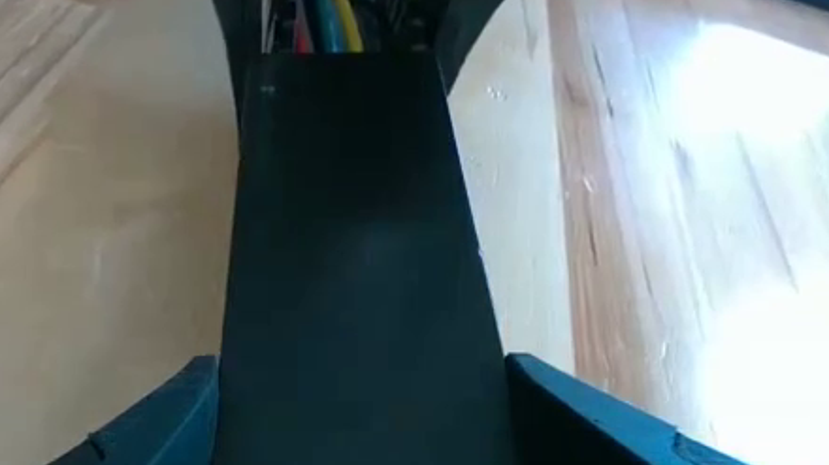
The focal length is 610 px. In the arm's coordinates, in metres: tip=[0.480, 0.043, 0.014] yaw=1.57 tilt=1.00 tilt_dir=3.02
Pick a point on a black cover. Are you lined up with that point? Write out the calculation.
Black cover: pixel (357, 288)
Going straight down, the gripper lands at: (384, 390)
Offset right in the image ≈ -0.007 m
Offset up in the image ≈ 0.013 m
Image right, in the arm's axes = (cos(yaw), sin(yaw)) = (cos(1.57), sin(1.57)) = (0.001, 1.000)
Image up, in the arm's axes = (-sin(yaw), cos(yaw)) = (-1.000, 0.001)
Move = offset right × image right + offset up × image up = -0.007 × (0.001, 1.000) + 0.013 × (-1.000, 0.001) = (-0.013, -0.007) m
Target = tip + move = (0.480, 0.043) + (-0.013, -0.007) = (0.467, 0.036) m
Distance to move = √((-0.013)² + (-0.007)²) = 0.015 m
Lined up (within 0.02 m)? 0.015 < 0.02, so yes
